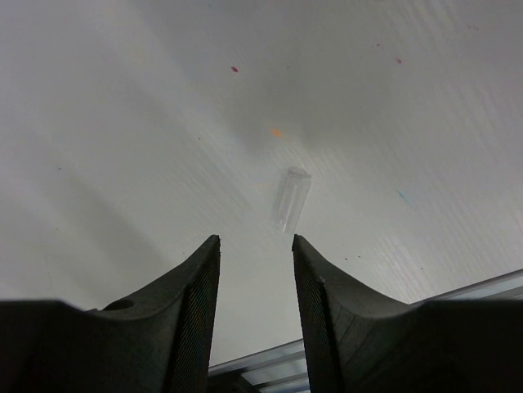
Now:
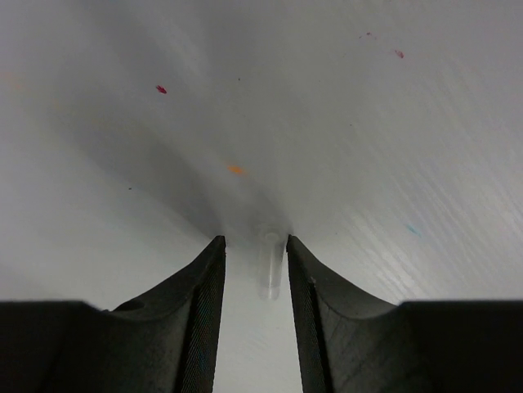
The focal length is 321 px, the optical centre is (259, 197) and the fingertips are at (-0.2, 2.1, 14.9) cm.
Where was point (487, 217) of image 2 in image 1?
[463, 191]
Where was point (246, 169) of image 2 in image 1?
[283, 134]
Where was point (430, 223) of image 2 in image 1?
[416, 192]
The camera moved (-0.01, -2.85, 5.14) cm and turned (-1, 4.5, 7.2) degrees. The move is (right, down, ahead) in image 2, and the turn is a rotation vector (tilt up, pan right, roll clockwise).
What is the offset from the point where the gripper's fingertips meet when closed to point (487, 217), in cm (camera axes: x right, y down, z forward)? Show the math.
Same point in image 1: (463, 191)
Lens distortion: small
Without the rotation = (463, 191) rotated by (1, -4.5, -7.2) degrees = (427, 163)
Shift in x = 427 - 487 = -60 px
Pixels from centre = 427 - 259 = 168 px
Depth = (focal length * move right - pixels from centre * move ahead) / shift = (321 * (-0.01) - 168 * 5.14) / (-60) = (-3.21 - 863.52) / (-60) = -866.73 / (-60) = 14.4 cm
Right of the camera ~ 10.4 cm
Down from the camera ~ 0.9 cm
From the fingertips = (right, down, depth) - fingertips = (10.4, 0.9, 14.4) - (-0.2, 2.1, 14.9) = (10.6, -1.2, -0.5) cm
Is that point where the fingertips would close? no
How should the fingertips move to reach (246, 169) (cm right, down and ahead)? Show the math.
Same point in image 1: (283, 134)
Lens distortion: small
Without the rotation = (283, 134) rotated by (1, -4.5, -7.2) degrees = (249, 127)
Shift in y = 127 - 169 = -42 px
Pixels from centre = 127 - 197 = -70 px
Depth = (focal length * move down - pixels from centre * move ahead) / shift = (321 * (-2.85) - (-70) * 5.14) / (-42) = (-914.85 - (-359.8)) / (-42) = -555.05 / (-42) = 13.2 cm
Right of the camera = (x - centre x) * depth / focal length = (246 - 259) * 13.2 / 321 = -0.5 cm
Down from the camera = (y - centre y) * depth / focal length = (169 - 197) * 13.2 / 321 = -1.2 cm
From the fingertips = (right, down, depth) - fingertips = (-0.5, -1.2, 13.2) - (-0.2, 2.1, 14.9) = (-0.3, -3.3, -1.7) cm
Is that point where the fingertips would close? no
